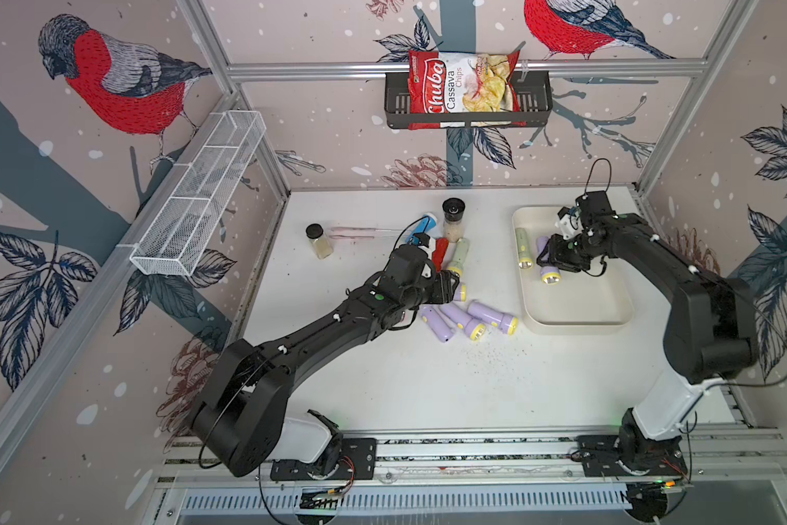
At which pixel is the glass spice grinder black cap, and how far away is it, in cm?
(454, 208), 102.4 cm
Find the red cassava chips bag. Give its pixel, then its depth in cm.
(439, 82), 88.5 cm
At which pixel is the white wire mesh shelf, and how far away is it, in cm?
(171, 242), 71.1 cm
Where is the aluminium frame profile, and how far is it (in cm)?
(530, 70), 92.1 cm
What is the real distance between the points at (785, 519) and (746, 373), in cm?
26.3
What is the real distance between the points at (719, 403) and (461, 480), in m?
0.584
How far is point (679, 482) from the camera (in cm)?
70.7
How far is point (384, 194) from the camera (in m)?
1.263
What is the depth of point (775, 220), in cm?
76.9
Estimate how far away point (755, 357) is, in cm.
49.2
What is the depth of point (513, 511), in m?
0.699
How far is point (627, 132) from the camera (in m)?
1.124
